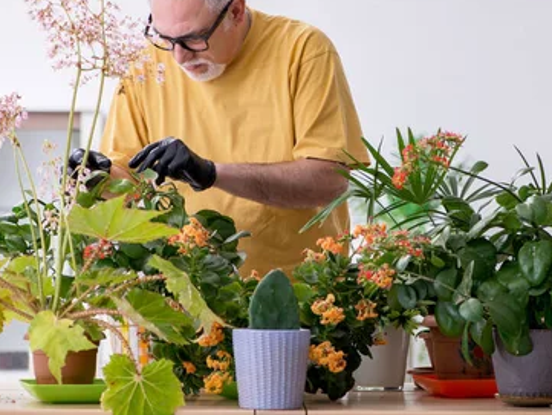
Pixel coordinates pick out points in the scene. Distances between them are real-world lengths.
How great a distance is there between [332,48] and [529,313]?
3.52 ft

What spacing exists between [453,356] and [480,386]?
0.21ft

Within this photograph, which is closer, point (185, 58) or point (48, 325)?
point (48, 325)

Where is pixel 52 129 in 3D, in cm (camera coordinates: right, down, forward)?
(-107, -38, 573)

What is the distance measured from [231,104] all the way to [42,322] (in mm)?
1029

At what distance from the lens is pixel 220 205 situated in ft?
8.07

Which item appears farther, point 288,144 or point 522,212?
point 288,144

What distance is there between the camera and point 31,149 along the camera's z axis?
5850 mm

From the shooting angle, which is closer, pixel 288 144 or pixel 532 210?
pixel 532 210

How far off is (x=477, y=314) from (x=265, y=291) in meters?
0.28

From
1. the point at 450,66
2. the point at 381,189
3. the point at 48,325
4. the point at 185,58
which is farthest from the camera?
the point at 450,66

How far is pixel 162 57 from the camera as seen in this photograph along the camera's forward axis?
2545mm

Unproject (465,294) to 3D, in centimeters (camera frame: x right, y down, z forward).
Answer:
(26, 12, 159)

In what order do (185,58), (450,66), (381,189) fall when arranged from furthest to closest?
(450,66) → (185,58) → (381,189)

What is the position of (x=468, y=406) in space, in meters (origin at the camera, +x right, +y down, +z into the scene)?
(0.26, 0.27, 1.61)

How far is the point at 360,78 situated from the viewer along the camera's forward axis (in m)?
5.94

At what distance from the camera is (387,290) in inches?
65.4

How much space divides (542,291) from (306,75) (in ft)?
3.34

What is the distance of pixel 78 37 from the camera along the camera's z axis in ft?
5.20

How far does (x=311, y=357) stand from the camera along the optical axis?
5.39ft

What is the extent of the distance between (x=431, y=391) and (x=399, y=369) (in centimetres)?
9

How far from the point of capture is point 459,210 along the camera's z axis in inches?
67.3

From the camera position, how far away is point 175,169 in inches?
80.7
